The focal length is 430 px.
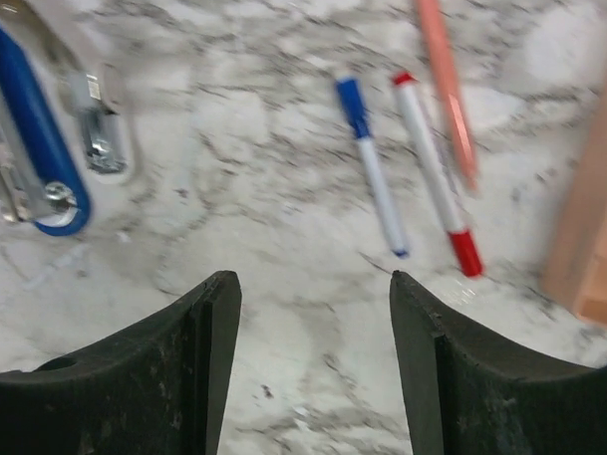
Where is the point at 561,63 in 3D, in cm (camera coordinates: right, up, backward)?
(14.1, 9.0, -22.6)

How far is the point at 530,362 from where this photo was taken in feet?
0.23

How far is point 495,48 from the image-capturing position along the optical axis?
22.7cm

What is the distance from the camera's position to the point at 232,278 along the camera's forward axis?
14.2cm

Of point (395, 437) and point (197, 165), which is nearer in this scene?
point (197, 165)

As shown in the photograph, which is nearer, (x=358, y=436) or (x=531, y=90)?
(x=531, y=90)

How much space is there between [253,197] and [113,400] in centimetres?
19.5

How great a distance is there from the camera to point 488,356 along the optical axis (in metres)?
0.07

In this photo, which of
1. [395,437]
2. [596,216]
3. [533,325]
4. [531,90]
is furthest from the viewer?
[395,437]

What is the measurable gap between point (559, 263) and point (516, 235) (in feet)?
0.09

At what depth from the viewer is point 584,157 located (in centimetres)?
22.9

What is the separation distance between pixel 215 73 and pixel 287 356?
175 mm

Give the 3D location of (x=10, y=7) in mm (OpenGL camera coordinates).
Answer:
(-122, 92, -185)

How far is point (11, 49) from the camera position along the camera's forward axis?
239 mm

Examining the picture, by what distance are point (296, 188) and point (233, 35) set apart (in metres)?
0.09

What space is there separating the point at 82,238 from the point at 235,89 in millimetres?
130

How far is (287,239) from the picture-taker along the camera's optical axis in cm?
25.9

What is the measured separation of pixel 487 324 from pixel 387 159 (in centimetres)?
11.9

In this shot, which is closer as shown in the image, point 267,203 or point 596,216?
point 596,216

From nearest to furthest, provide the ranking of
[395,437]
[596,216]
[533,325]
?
[596,216]
[533,325]
[395,437]

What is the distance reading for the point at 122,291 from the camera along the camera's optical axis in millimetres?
274

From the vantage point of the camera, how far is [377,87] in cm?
23.7

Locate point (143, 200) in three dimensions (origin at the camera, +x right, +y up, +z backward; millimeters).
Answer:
(-95, 16, -261)
